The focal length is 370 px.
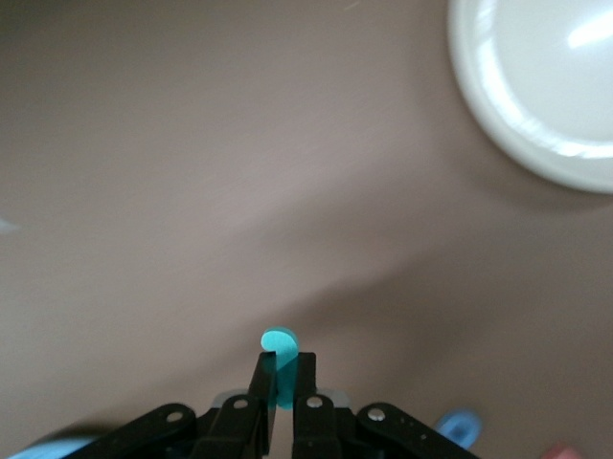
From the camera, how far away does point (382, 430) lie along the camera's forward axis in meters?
0.102

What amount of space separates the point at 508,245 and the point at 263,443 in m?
0.198

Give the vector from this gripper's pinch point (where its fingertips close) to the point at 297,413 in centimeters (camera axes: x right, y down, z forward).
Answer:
(0.7, -0.8, -5.2)

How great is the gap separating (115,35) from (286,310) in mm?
215

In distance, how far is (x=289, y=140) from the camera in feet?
0.797

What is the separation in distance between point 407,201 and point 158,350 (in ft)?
0.667

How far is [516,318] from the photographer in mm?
248

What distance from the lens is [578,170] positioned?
216mm

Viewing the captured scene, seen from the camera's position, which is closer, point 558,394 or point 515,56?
point 515,56

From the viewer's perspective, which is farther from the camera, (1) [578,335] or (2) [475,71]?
(1) [578,335]

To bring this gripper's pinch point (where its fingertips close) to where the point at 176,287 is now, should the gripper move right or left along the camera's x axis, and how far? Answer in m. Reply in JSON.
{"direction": "left", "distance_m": 0.083}

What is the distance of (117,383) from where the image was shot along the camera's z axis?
0.885 ft

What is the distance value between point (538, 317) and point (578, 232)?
0.062 meters

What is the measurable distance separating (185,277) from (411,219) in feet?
0.522

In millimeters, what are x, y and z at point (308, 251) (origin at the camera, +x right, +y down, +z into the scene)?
(0, 12, 251)

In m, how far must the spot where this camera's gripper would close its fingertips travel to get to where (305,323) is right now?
0.093

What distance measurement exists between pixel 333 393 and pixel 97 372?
0.173 metres

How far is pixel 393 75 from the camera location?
0.235m

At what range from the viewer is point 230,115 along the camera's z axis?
0.243 meters

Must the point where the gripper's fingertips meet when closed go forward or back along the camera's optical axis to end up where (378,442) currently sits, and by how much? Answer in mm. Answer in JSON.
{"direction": "back", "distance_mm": 62}

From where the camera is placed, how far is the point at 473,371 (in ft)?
0.833

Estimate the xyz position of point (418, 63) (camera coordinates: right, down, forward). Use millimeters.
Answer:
(69, -108, 233)

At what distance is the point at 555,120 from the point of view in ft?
0.734

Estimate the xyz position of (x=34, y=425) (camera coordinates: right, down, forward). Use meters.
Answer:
(-0.206, 0.144, 0.277)
